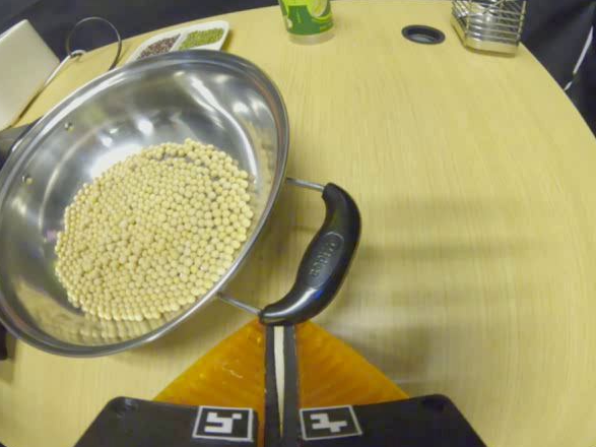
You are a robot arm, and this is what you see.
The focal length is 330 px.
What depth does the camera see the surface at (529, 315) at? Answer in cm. 16.2 cm
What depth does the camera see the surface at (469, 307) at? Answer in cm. 17.6 cm
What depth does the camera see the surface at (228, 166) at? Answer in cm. 24.2 cm
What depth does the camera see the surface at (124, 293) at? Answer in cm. 20.6 cm
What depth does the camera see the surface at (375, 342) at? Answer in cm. 17.8 cm
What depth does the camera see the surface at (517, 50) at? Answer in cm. 28.0 cm
